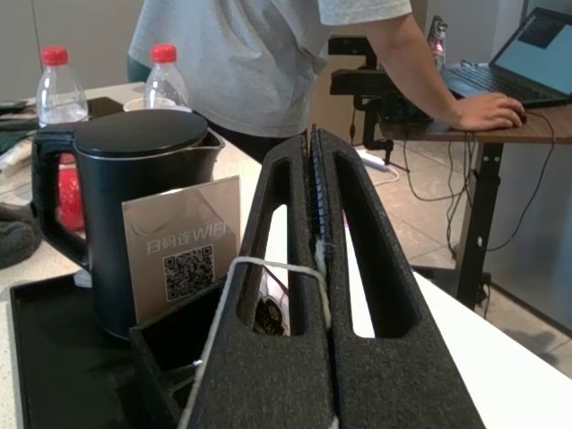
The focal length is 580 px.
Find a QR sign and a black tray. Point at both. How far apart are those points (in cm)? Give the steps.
QR sign: at (191, 264), depth ≈ 50.2 cm
Black tray: at (87, 425), depth ≈ 45.3 cm
Difference across the image ≈ 14.2 cm
Depth difference = 50.2 − 45.3 = 4.9 cm
Total distance = √(difference across the image² + depth difference²) = √(14.2² + 4.9²) = 15.0 cm
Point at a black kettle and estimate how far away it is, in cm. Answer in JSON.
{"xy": [147, 152], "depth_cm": 47.0}
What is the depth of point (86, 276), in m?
0.595
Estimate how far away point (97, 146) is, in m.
0.483
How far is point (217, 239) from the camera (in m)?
0.504
